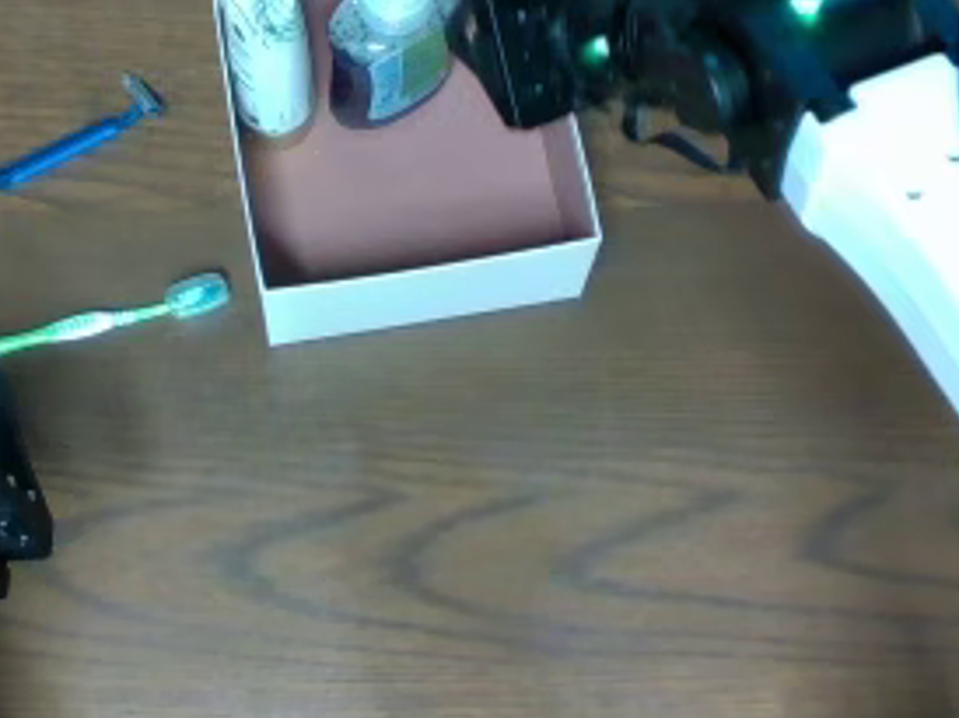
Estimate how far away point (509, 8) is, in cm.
67.7
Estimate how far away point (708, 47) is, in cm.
54.3
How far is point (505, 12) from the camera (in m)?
0.676
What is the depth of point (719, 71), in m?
0.538
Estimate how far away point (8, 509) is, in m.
0.707
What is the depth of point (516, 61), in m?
0.682
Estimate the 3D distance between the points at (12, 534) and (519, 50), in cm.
30.9
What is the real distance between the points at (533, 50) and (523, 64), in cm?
0.8
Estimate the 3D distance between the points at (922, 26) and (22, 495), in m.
0.440
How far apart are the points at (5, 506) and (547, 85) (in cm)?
30.0
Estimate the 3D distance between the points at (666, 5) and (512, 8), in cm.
8.1
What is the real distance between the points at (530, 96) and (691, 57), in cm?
14.5
